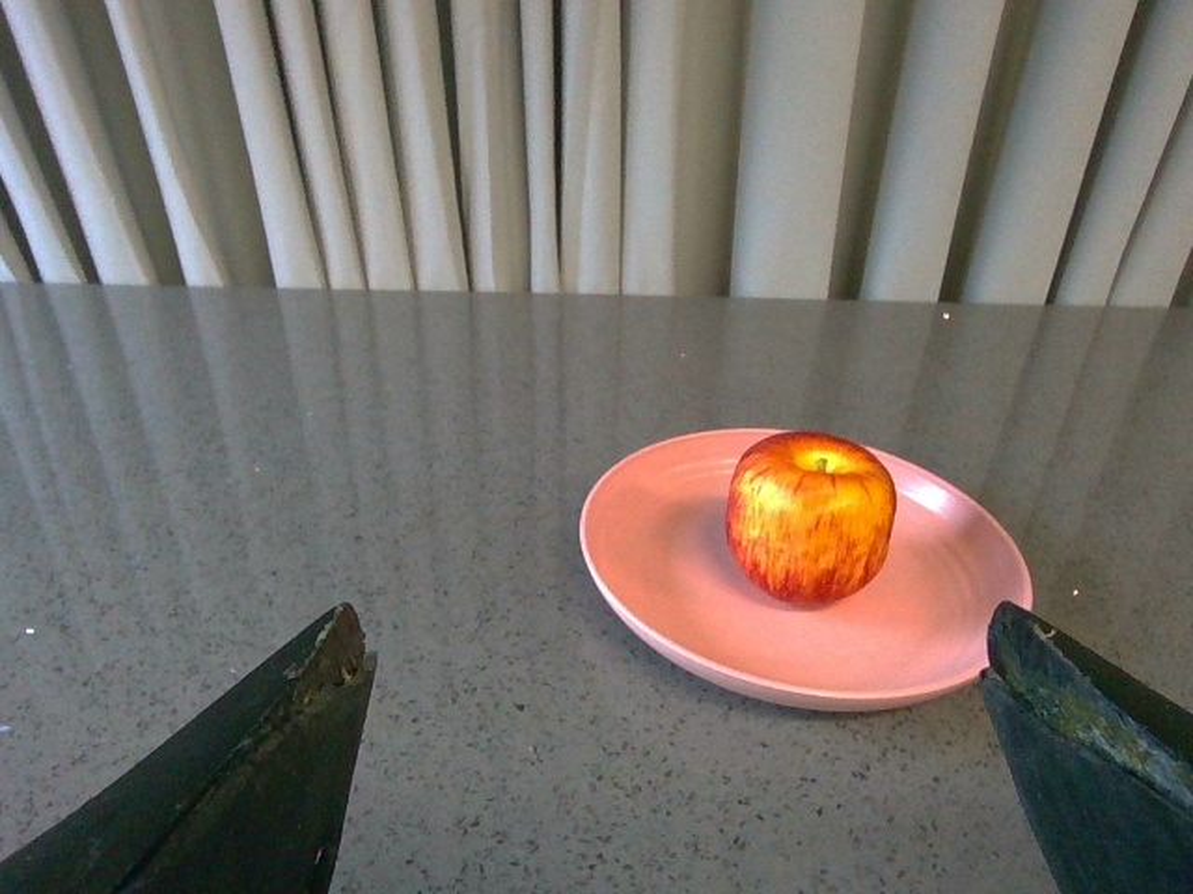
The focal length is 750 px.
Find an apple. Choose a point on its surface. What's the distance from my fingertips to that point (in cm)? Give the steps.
Where the fingertips would meet: pixel (661, 614), depth ≈ 10.2 cm
Apple: pixel (811, 516), depth ≈ 29.0 cm
Ahead = object depth - fingertip depth = 29.0 - 10.2 = 18.8 cm
Right of the fingertips ≈ 7.5 cm
Down from the fingertips ≈ 0.2 cm
Distance = √(ahead² + right² + down²) = √(18.8² + 7.5² + 0.2²) = 20.2 cm
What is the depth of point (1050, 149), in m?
0.631
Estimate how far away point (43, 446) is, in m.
0.453
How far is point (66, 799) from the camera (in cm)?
24.3
